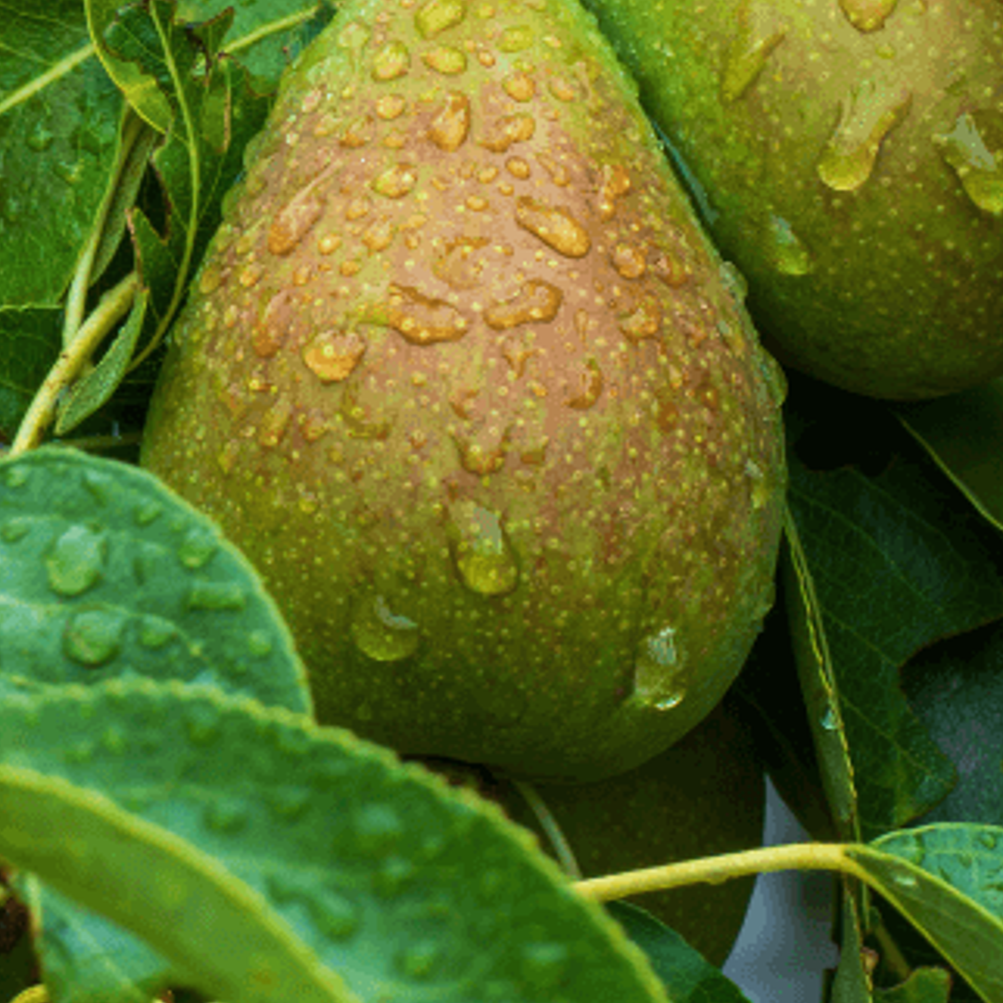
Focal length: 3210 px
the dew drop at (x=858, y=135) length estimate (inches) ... 0.4
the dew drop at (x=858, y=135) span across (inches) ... 0.2
